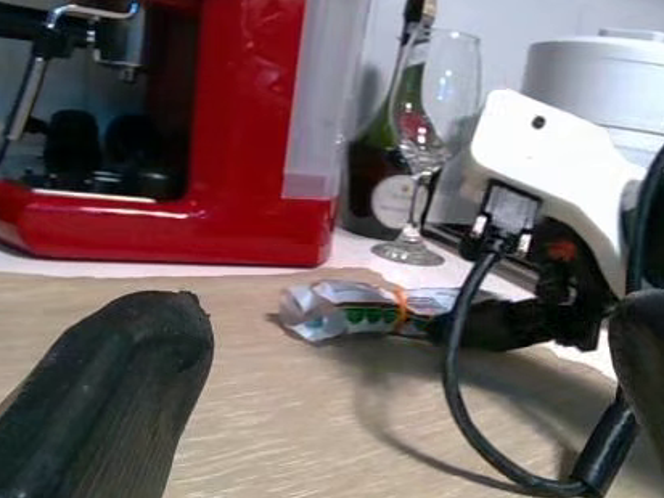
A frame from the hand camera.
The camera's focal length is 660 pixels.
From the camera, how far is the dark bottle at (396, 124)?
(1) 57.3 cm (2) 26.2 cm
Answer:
1
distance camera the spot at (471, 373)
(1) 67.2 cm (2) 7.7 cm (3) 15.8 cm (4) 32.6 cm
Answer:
4
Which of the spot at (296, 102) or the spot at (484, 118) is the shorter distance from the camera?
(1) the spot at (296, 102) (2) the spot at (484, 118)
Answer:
2
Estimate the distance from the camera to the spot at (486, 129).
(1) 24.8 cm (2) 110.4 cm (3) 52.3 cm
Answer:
1
